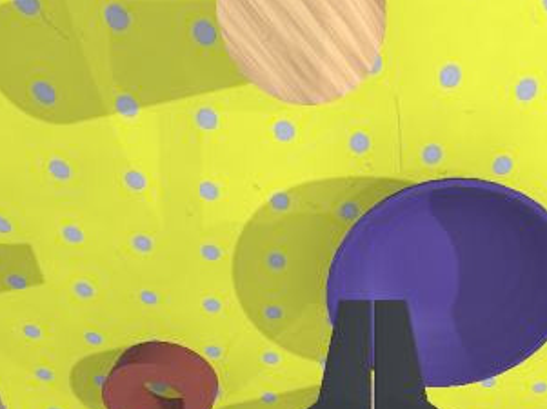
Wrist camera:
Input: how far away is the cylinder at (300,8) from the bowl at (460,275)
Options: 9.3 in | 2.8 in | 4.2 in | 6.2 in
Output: 6.2 in
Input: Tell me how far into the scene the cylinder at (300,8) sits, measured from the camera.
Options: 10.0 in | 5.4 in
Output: 5.4 in
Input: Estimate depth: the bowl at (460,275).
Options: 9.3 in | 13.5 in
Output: 9.3 in
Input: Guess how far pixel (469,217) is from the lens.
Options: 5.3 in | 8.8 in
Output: 8.8 in
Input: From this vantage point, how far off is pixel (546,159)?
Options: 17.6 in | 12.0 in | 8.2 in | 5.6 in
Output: 8.2 in
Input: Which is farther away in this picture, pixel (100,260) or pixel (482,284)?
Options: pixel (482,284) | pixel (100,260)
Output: pixel (100,260)
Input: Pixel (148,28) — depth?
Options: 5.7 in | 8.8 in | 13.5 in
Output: 8.8 in
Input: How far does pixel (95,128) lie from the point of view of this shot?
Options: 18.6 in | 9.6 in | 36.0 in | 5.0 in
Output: 9.6 in
